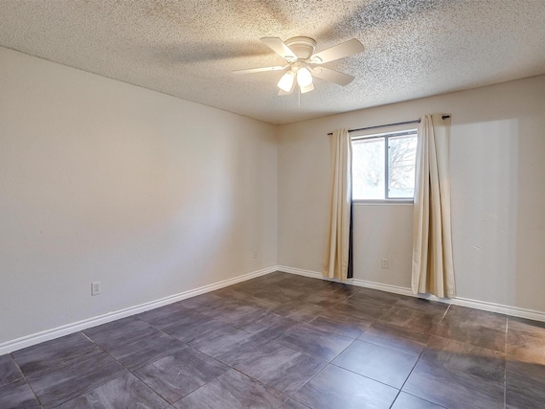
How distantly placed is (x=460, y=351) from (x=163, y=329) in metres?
2.46

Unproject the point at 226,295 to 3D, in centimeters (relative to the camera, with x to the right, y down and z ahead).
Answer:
(-57, 112, 361)

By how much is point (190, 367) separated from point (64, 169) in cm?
196

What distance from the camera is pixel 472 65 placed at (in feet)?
8.84

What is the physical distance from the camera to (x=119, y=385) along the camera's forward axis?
6.04 feet

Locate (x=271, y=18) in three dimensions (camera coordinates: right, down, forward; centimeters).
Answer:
(-1, -120, 191)

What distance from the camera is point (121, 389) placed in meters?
1.81

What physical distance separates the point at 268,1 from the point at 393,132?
2.60 m

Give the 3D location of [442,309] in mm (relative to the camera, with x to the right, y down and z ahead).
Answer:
(1801, 1118, 3235)

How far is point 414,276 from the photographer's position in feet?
11.5

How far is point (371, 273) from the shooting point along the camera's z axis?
400cm

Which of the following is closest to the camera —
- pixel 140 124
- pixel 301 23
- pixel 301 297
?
pixel 301 23

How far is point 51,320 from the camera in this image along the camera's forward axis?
241 cm

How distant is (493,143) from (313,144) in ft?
7.01

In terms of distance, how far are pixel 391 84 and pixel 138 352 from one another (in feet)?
11.2

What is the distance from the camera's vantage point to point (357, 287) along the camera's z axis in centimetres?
400

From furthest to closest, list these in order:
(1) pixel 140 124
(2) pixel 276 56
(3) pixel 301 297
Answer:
(3) pixel 301 297 → (1) pixel 140 124 → (2) pixel 276 56

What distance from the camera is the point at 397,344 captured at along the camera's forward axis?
8.08ft

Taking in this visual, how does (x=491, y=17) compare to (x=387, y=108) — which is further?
(x=387, y=108)

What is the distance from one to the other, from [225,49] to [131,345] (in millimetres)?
2490

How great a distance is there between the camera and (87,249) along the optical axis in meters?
2.64

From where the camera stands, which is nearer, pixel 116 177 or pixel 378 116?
pixel 116 177

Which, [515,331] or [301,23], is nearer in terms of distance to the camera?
[301,23]
